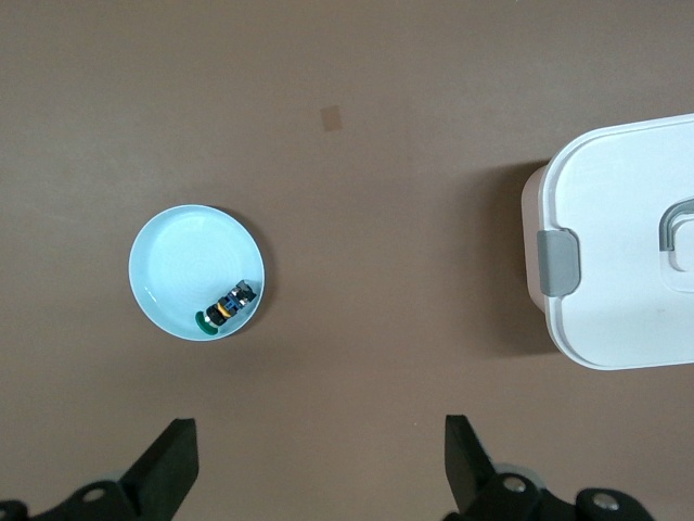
Of the two, pixel (313, 383) and pixel (607, 215), which is closest to the camera?
pixel (607, 215)
Give me the range from the camera to pixel (341, 352). In cm, please.
58.3 cm
Depth to pixel (206, 188), please. In cm, please.
55.8 cm
Give me the direct distance from pixel (313, 383) to pixel (206, 188). In cm, please.
30.5 cm
Compute the depth of pixel (635, 415) in camera coordinates. In cm, please.
57.6 cm
